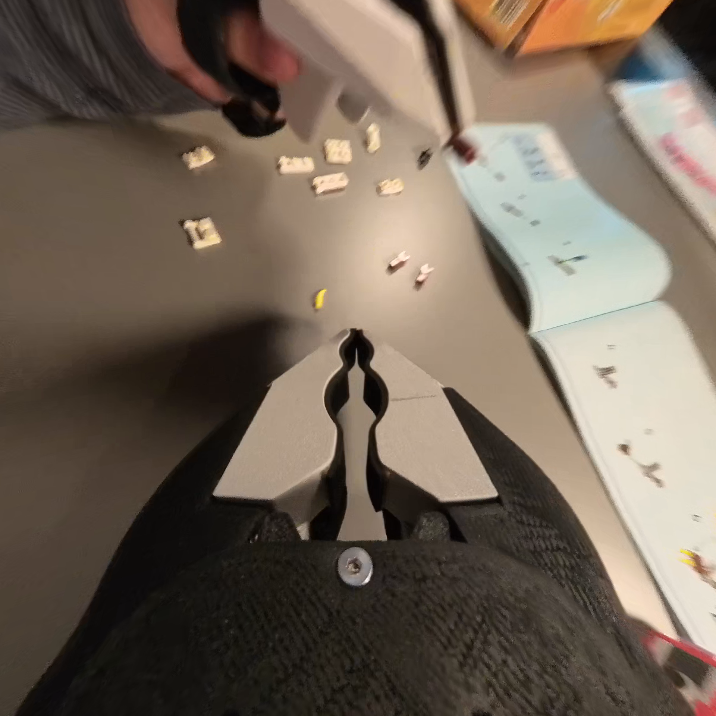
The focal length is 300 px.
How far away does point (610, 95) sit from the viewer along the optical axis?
329 millimetres

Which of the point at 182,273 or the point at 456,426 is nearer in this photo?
the point at 456,426

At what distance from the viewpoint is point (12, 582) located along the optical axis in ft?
0.368

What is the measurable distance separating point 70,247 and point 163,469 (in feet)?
0.420

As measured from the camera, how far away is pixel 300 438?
0.259 feet

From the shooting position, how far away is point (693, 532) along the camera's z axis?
0.177m

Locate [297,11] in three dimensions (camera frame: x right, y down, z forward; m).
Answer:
(-0.016, -0.093, 0.080)

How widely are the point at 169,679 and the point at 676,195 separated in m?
0.463

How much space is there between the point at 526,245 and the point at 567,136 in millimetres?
175

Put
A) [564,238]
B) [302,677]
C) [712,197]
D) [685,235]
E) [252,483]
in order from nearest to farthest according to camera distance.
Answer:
[302,677], [252,483], [564,238], [685,235], [712,197]

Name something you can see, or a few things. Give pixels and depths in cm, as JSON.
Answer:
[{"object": "open booklet", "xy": [573, 232], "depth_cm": 22.4}]

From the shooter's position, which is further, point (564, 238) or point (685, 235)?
point (685, 235)

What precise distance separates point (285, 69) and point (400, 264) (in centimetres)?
11.2

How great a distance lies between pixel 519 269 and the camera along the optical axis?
198 millimetres

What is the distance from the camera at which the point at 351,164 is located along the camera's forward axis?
0.219 m

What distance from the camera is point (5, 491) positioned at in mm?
121

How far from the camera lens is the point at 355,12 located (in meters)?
0.079

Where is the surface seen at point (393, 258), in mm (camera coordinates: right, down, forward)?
(24, -66, 199)
